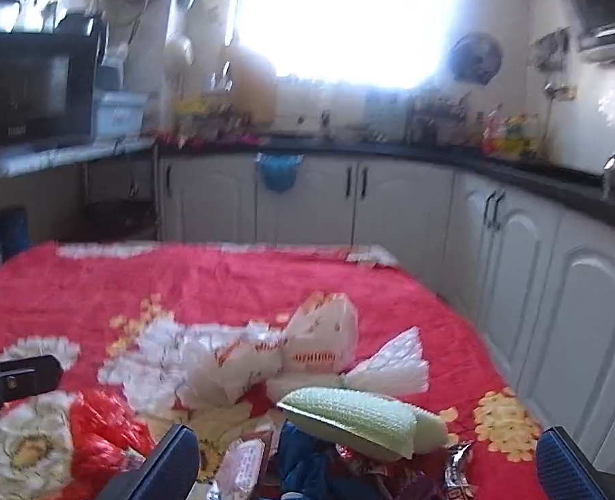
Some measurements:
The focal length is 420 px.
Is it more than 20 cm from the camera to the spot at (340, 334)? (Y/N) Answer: Y
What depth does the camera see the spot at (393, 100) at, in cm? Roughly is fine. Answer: 213 cm
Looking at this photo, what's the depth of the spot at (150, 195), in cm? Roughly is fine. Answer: 172 cm
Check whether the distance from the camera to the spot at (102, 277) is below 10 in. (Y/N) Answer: N
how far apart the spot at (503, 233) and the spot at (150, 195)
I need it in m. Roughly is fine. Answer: 1.41 m
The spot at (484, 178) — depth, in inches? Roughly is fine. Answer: 55 in
